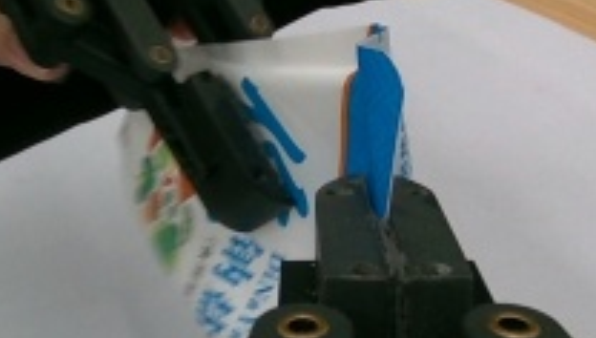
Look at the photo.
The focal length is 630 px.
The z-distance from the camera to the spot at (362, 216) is 0.094 meters.
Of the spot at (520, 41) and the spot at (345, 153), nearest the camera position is the spot at (345, 153).
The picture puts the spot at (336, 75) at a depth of 0.140 meters.
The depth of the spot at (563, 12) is 0.484 meters.
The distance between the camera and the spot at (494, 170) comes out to 0.350 meters.
